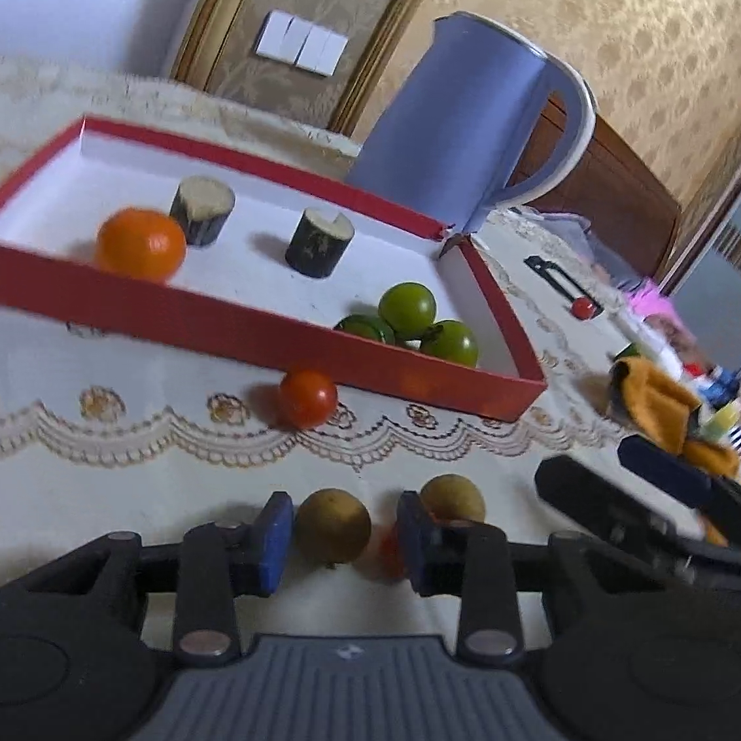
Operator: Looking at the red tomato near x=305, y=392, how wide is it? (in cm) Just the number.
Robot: 2.5
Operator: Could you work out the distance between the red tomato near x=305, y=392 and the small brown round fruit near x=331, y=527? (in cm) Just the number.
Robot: 6.2
